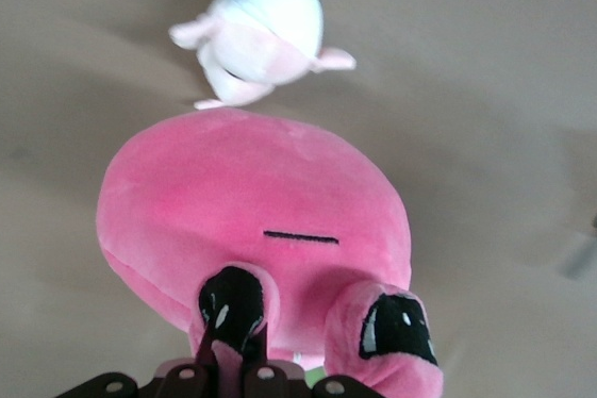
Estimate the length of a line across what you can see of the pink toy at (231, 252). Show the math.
Actual size: about 15.7 cm
Opposite edges: (99, 240), (410, 269)
Apparent size = sqrt((410 - 99)^2 + (269 - 240)^2) = 312 px
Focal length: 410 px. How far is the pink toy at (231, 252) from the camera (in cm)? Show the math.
Distance from the camera = focal length * actual size / apparent size = 410 * 15.7 / 312 = 20.6 cm
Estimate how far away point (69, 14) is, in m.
0.444
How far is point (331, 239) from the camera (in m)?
0.191
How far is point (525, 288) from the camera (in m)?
0.748
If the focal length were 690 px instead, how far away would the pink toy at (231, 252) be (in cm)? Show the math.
Distance from the camera = focal length * actual size / apparent size = 690 * 15.7 / 312 = 34.7 cm
